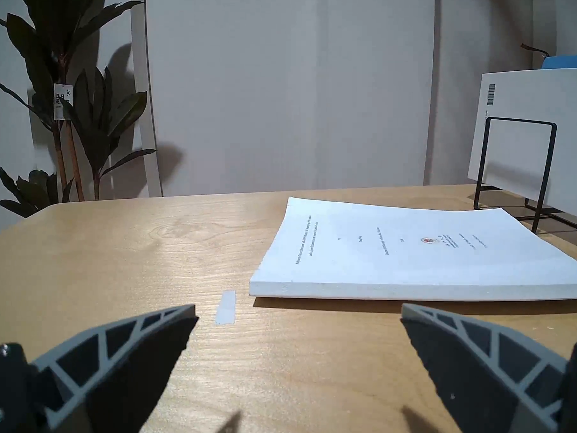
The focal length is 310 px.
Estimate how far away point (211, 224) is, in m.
0.414
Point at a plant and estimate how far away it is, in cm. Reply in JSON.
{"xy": [100, 139], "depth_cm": 104.7}
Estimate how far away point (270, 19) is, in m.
1.338
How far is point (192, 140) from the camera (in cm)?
145.9
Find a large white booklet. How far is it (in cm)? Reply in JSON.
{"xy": [332, 249], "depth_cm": 30.3}
